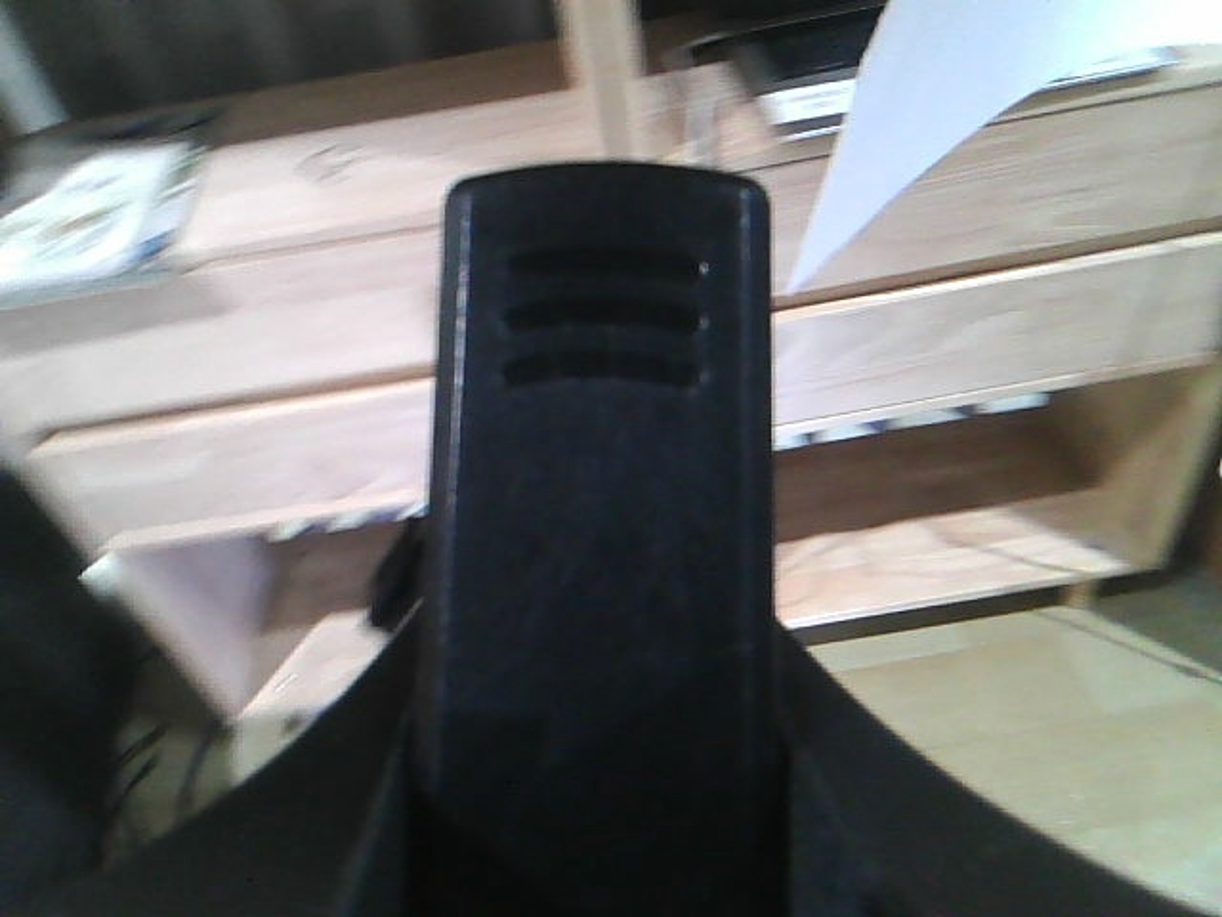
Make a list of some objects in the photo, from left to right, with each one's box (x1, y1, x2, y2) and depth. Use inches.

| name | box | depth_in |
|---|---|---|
| wooden shelf unit | [0, 36, 1222, 714] | 32.8 |
| black chair | [0, 468, 137, 913] | 46.6 |

